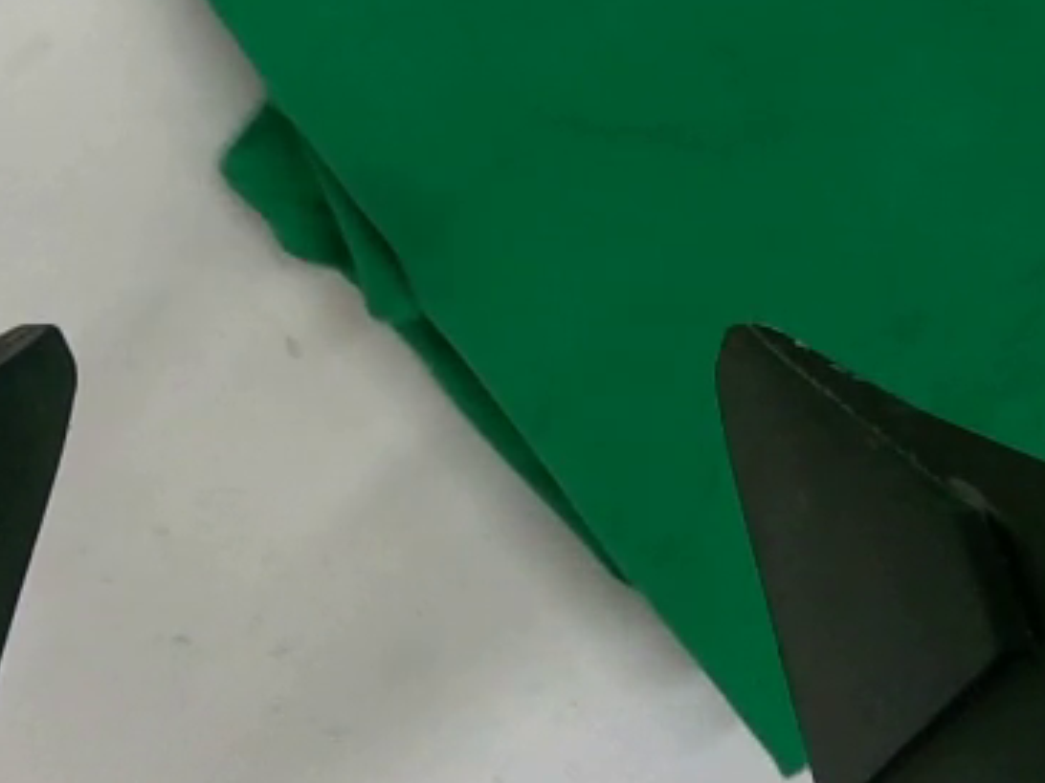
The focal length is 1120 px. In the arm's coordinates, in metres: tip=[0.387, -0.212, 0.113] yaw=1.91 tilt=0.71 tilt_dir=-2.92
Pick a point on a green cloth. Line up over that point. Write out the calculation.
Green cloth: pixel (877, 12)
Spot straight below the gripper: (363, 233)
Error right in the image ≈ 0.113 m
Error up in the image ≈ 0.046 m
Image right, in the arm's axes = (cos(yaw), sin(yaw)) = (cos(1.91), sin(1.91)) = (-0.333, 0.943)
Image up, in the arm's axes = (-sin(yaw), cos(yaw)) = (-0.943, -0.333)
Move = error right × image right + error up × image up = 0.113 × (-0.333, 0.943) + 0.046 × (-0.943, -0.333) = (-0.081, 0.091) m
Target = tip + move = (0.387, -0.212) + (-0.081, 0.091) = (0.306, -0.121) m
Length of the move = √((-0.081)² + 0.091²) = 0.122 m
Lined up before the move (within 0.02 m)? 0.122 ≥ 0.02, so no
